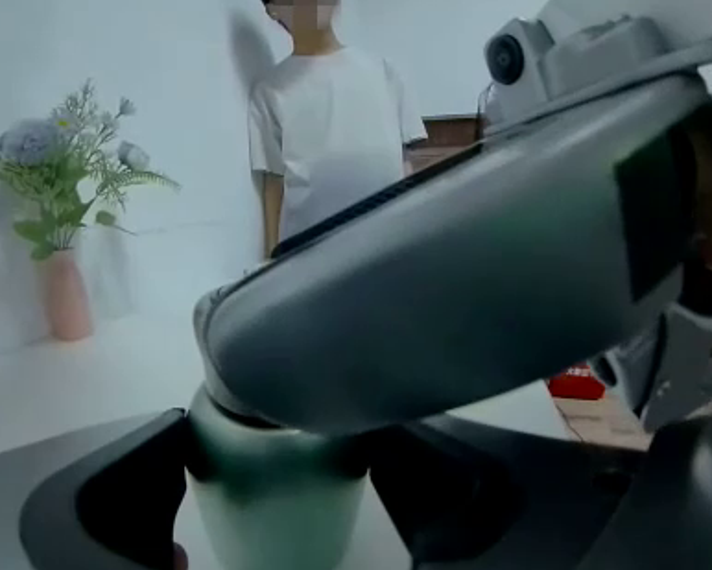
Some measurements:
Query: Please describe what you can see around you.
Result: A large grey robot arm part crosses the view, above a pale green object between dark gripper fingers. A person in a white T-shirt stands behind it, near a plain pale wall. On the left, a pink vase of flowers and greenery stands on a white surface.
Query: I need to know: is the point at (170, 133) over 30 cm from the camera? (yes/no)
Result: Yes.
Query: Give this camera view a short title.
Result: Robot Arm at a White Table
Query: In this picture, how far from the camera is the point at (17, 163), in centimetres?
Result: 12.5
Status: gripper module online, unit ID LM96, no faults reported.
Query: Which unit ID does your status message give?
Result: LM96
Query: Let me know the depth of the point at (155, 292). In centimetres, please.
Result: 42.7
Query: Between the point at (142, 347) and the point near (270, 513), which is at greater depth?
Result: point at (142, 347)
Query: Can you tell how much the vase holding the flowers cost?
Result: No, I can't tell its price from the photo.
